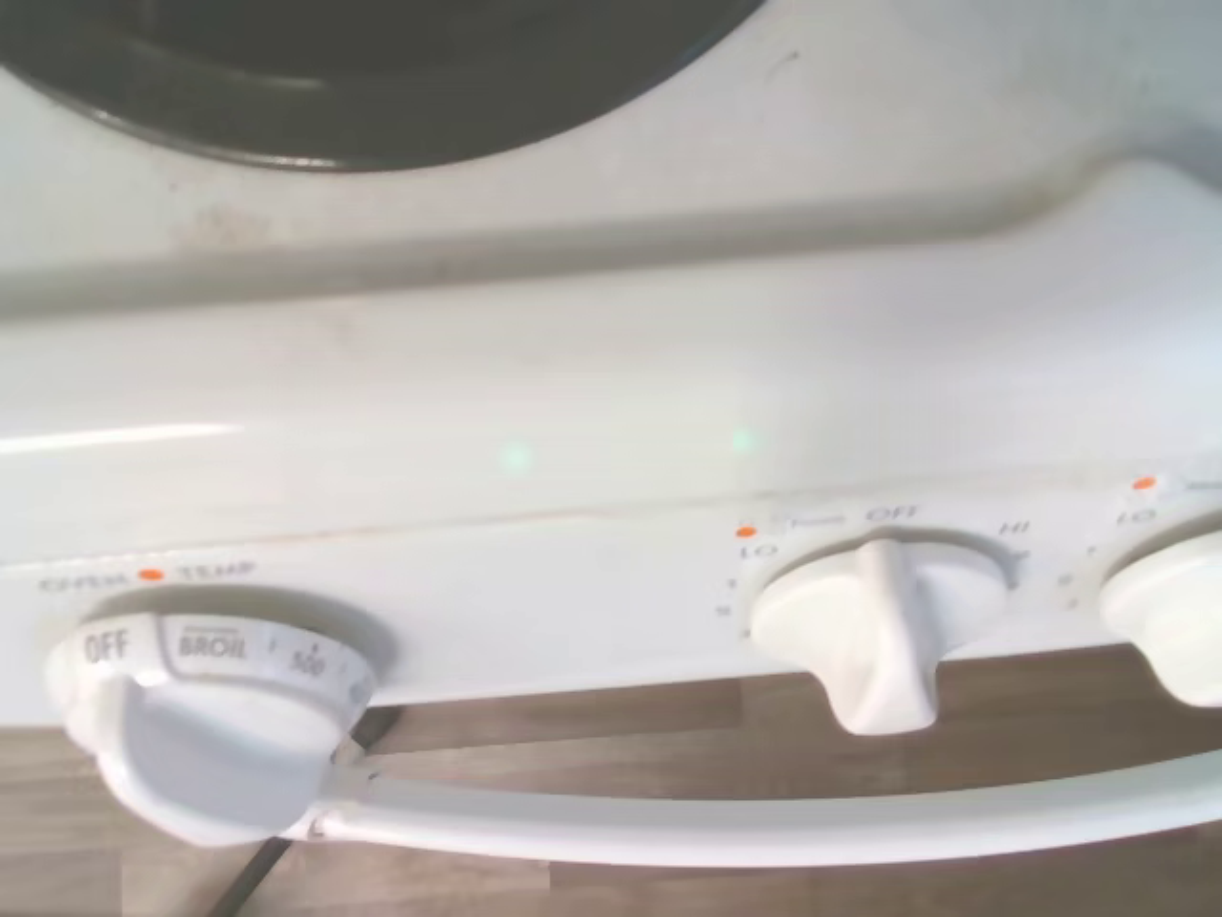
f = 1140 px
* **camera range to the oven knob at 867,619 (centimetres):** 20.7
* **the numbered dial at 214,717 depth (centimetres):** 20.7
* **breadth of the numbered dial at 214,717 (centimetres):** 3.8
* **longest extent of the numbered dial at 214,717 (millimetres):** 56
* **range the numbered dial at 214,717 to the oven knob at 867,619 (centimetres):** 11.9
